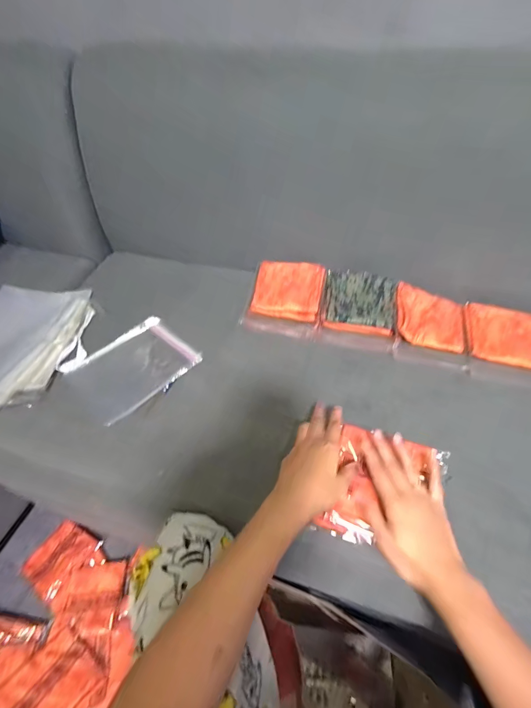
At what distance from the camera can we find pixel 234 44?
1.797 ft

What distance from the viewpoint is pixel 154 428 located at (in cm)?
47.5

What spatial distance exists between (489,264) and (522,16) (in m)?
0.396

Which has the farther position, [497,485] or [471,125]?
[471,125]

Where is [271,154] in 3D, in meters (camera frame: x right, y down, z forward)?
(0.012, -0.390, 0.646)

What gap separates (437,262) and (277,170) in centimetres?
37.7

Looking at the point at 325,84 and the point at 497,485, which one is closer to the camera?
the point at 497,485

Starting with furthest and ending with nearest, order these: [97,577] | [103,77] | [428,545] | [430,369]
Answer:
[97,577] > [103,77] > [430,369] > [428,545]

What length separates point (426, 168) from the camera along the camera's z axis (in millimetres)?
667

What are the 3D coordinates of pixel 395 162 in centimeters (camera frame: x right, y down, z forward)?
(26.6, -39.4, 67.9)

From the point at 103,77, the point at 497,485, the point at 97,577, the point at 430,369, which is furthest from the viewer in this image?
the point at 97,577

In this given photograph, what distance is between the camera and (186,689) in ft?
0.789

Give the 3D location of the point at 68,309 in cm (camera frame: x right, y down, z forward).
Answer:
(-38.0, -8.7, 63.8)

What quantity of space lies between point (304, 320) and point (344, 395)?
0.161 metres

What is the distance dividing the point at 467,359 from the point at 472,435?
0.144 metres

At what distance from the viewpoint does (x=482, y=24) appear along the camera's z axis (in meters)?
0.569

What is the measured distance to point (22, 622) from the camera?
66.4cm

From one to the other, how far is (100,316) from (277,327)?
34.3cm

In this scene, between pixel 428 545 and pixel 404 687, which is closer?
pixel 428 545

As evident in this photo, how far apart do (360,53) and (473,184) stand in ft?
1.054

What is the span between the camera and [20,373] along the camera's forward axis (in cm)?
52.0

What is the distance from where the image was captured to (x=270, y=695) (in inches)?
14.01

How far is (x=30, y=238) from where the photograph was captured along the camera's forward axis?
109.5cm
